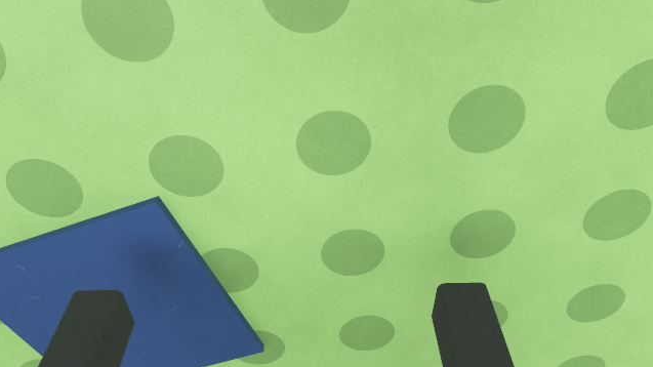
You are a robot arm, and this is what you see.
Query: Where along the depth axis is pixel (99,90), counting from the camera? Roughly is fine. Tell me briefly.
Result: Estimated at 11 centimetres.
Query: How much is the distance from the tile at (148,278) to pixel (303,46)? Roughly is fine. Tell me briefly.
Result: approx 8 centimetres
Query: What depth would a depth sensor at the camera report for the tile at (148,278)? Roughly is fine. Tell me briefly.
Result: Approximately 14 centimetres.
Query: Work out how far pixel (427,154) is from the camera's viewpoint. Roughly is fine. Tell me briefly.
Result: Estimated at 12 centimetres.
Query: Pixel (303,46): more than 20 centimetres from the lens or not?
Result: No
Query: which is deeper pixel (332,158) or pixel (579,283)
Tell me briefly.
Result: Pixel (579,283), by depth.
Query: What distance separates pixel (294,95) from the camera? Roughly is fine. Tell me briefly.
Result: Around 11 centimetres.
Query: dist pixel (579,283) to pixel (575,65)? Roughly is fine. Tell me briefly.
Result: About 7 centimetres.
